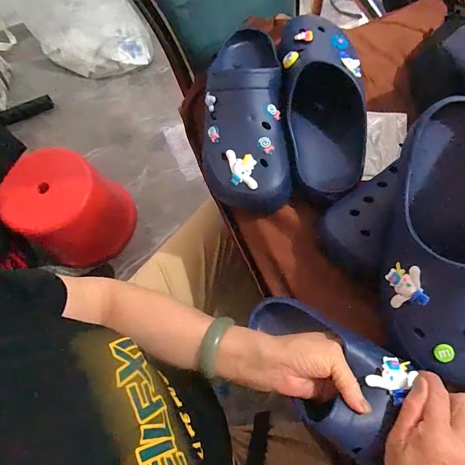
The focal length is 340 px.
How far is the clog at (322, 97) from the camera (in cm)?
47.9
